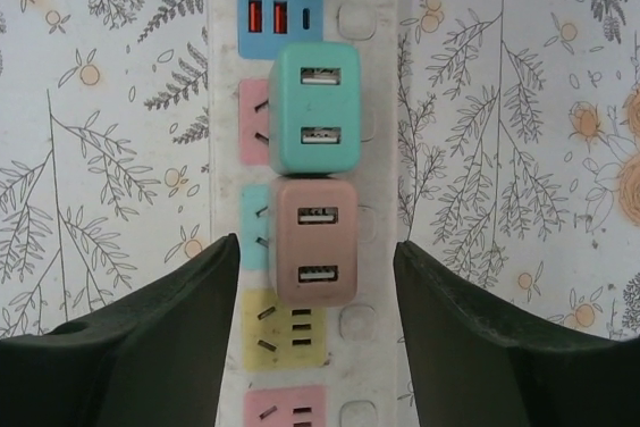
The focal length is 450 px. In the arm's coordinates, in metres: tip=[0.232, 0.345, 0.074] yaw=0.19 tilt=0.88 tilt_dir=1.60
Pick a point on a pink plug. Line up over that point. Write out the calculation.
Pink plug: at (316, 240)
Going straight down, the gripper lands at: (315, 248)
Offset right in the picture: about -0.002 m
Offset up in the picture: about 0.004 m
Picture right, in the arm's axes = (cos(yaw), sin(yaw)) = (cos(0.19), sin(0.19)) = (0.982, 0.189)
Picture up, in the arm's axes = (-sin(yaw), cos(yaw)) = (-0.189, 0.982)
Move = offset right * picture right + offset up * picture up = -0.002 * (0.982, 0.189) + 0.004 * (-0.189, 0.982) = (-0.003, 0.004) m
New position = tip + move = (0.232, 0.345) + (-0.003, 0.004) = (0.229, 0.349) m
Length of the move = sqrt((-0.003)^2 + 0.004^2) = 0.005 m
Lined up already (within 0.02 m)? 0.005 < 0.02, so yes
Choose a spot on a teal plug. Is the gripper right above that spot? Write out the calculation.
Teal plug: at (318, 108)
Going straight down, the gripper lands at: (315, 248)
Offset right in the picture: about -0.003 m
Offset up in the picture: about 0.044 m
Picture right, in the arm's axes = (cos(yaw), sin(yaw)) = (cos(0.19), sin(0.19)) = (0.982, 0.189)
Picture up, in the arm's axes = (-sin(yaw), cos(yaw)) = (-0.189, 0.982)
Move = offset right * picture right + offset up * picture up = -0.003 * (0.982, 0.189) + 0.044 * (-0.189, 0.982) = (-0.011, 0.043) m
New position = tip + move = (0.232, 0.345) + (-0.011, 0.043) = (0.221, 0.388) m
Length of the move = sqrt((-0.011)^2 + 0.043^2) = 0.044 m
Lined up (within 0.02 m)? 0.044 >= 0.02, so no
